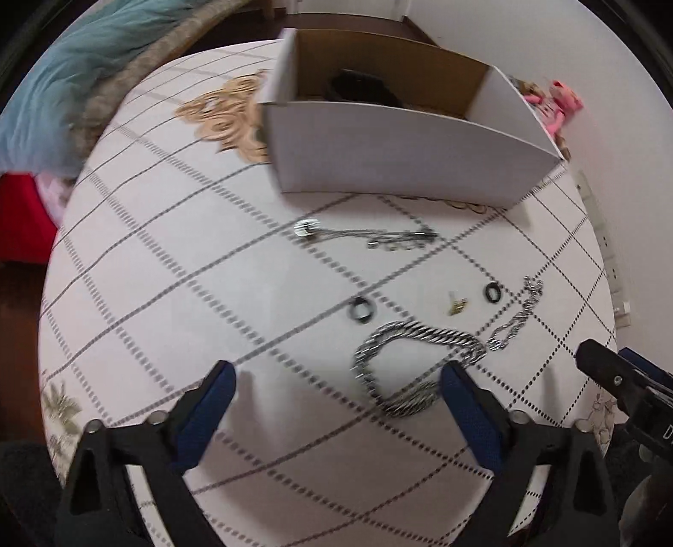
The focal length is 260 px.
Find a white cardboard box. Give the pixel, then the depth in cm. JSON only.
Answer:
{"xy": [391, 156], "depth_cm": 12.8}

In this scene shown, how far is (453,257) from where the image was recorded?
0.505 feet

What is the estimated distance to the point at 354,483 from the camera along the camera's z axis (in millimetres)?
106

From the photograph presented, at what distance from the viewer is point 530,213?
177 mm

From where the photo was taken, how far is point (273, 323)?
0.132 metres

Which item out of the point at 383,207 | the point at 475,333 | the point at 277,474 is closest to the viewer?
the point at 277,474

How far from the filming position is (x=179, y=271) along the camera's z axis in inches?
5.36

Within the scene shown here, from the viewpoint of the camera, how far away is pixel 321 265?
0.144 m

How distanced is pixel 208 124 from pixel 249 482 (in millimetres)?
259

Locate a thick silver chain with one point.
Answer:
[406,330]

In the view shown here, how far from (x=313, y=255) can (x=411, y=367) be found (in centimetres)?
8.1

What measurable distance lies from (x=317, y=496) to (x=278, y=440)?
0.134ft

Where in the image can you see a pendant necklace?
(365, 235)

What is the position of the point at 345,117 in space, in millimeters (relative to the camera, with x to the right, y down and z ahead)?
(4, -69, 101)

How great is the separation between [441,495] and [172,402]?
167mm

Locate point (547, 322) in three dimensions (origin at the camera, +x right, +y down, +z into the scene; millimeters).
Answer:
(158, 34, 146)

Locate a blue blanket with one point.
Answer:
[79,74]

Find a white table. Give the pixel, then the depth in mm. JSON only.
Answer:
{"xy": [164, 262], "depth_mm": 137}

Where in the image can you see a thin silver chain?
[517,322]

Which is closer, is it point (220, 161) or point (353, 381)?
point (353, 381)

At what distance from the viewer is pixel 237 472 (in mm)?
103

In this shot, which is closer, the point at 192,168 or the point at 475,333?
the point at 475,333

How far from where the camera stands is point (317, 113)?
9.8 centimetres
